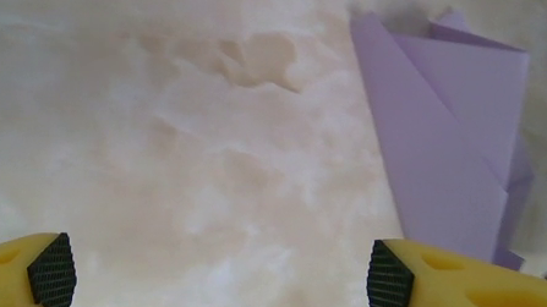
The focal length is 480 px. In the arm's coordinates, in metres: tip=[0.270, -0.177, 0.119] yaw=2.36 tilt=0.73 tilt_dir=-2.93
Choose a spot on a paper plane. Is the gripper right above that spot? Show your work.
Paper plane: at (444, 92)
Where the gripper would land: (103, 204)
Error right in the image ≈ 0.146 m
Error up in the image ≈ 0.048 m
Image right, in the arm's axes = (cos(yaw), sin(yaw)) = (cos(2.36), sin(2.36)) = (-0.710, 0.704)
Image up, in the arm's axes = (-sin(yaw), cos(yaw)) = (-0.704, -0.710)
Move = error right * image right + error up * image up = 0.146 * (-0.710, 0.704) + 0.048 * (-0.704, -0.710) = (-0.137, 0.069) m
New position = tip + move = (0.270, -0.177) + (-0.137, 0.069) = (0.133, -0.108) m
Length of the move = sqrt((-0.137)^2 + 0.069^2) = 0.153 m
Lined up (within 0.02 m)? 0.153 >= 0.02, so no
